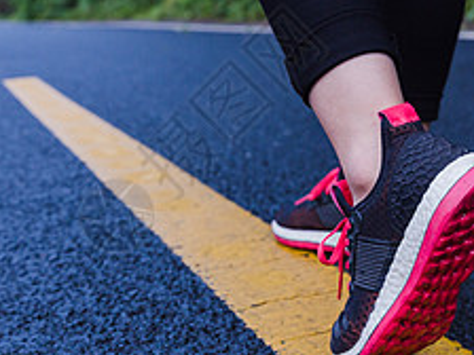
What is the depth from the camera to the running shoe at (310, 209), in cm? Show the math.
Edges: (330, 170), (329, 251)
Real size parallel to the image plane: about 14.6 cm
Size in pixels = sqrt((330 - 329)^2 + (251 - 170)^2) = 81 px
Focal length: about 670 px
Depth = focal length * real size / size in pixels = 670 * 14.6 / 81 = 120.8 cm
